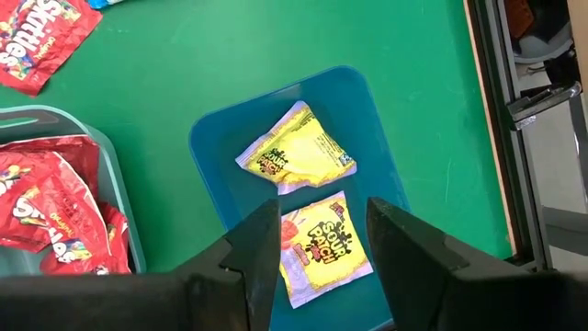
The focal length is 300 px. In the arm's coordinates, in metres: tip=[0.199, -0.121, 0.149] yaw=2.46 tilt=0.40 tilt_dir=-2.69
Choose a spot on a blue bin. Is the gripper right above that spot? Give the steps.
Blue bin: pixel (350, 308)
Spot straight below the gripper: (275, 188)
Gap right in the picture ≈ 0.075 m
Gap up in the picture ≈ -0.115 m
Picture right, in the arm's axes = (cos(yaw), sin(yaw)) = (cos(2.46), sin(2.46)) = (-0.777, 0.630)
Picture up, in the arm's axes = (-sin(yaw), cos(yaw)) = (-0.630, -0.777)
Move = gap right × picture right + gap up × picture up = 0.075 × (-0.777, 0.630) + (-0.115) × (-0.630, -0.777) = (0.014, 0.137) m
New position = tip + move = (0.199, -0.121) + (0.014, 0.137) = (0.213, 0.016) m
Length of the move = √(0.014² + 0.137²) = 0.138 m
Lined up (within 0.02 m)? 0.138 ≥ 0.02, so no
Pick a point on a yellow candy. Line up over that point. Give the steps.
Yellow candy: pixel (295, 156)
Spot straight below the gripper: (275, 188)
Gap right in the picture ≈ 0.014 m
Gap up in the picture ≈ 0.026 m
Picture right, in the arm's axes = (cos(yaw), sin(yaw)) = (cos(2.46), sin(2.46)) = (-0.777, 0.630)
Picture up, in the arm's axes = (-sin(yaw), cos(yaw)) = (-0.630, -0.777)
Move = gap right × picture right + gap up × picture up = 0.014 × (-0.777, 0.630) + 0.026 × (-0.630, -0.777) = (-0.027, -0.011) m
New position = tip + move = (0.199, -0.121) + (-0.027, -0.011) = (0.172, -0.132) m
Length of the move = √((-0.027)² + (-0.011)²) = 0.029 m
Lined up before the move (within 0.02 m)? 0.029 ≥ 0.02, so no
